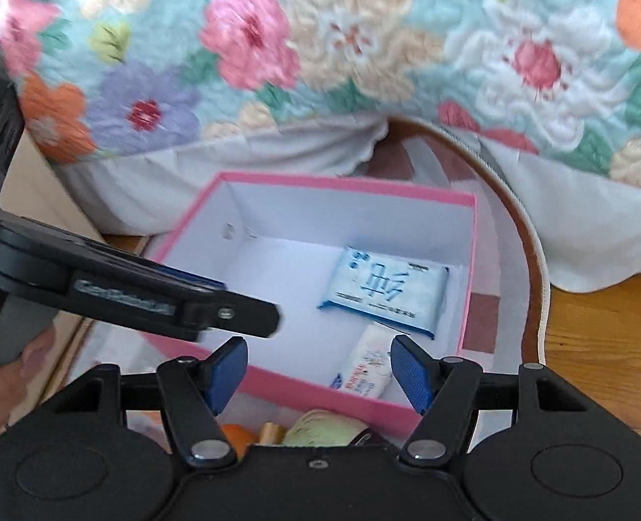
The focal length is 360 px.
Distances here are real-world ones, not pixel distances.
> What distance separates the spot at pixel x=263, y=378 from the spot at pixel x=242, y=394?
10.6 centimeters
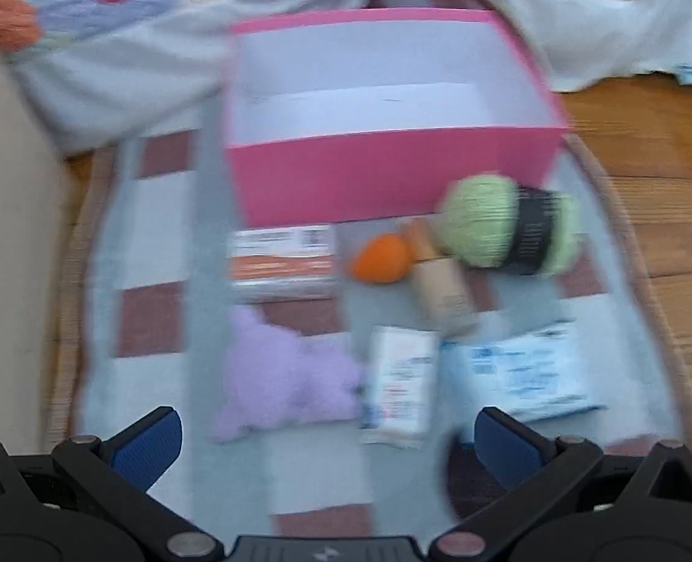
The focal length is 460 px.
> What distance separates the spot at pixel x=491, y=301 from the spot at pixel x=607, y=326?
11.9 centimeters
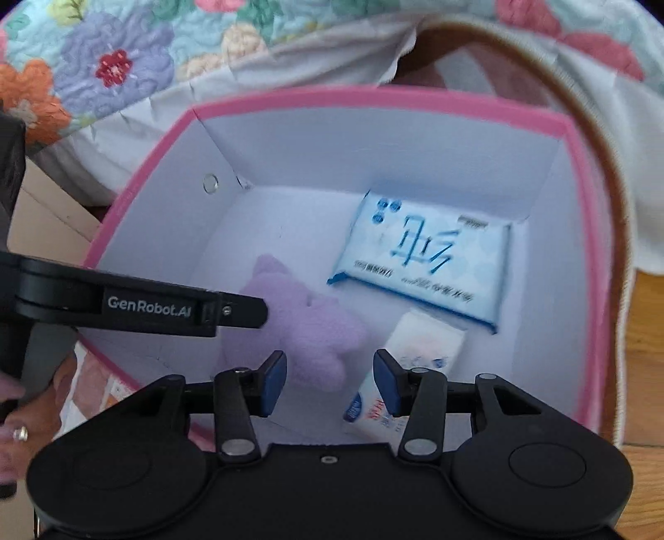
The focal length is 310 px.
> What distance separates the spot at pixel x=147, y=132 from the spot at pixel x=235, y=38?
14.9 centimeters
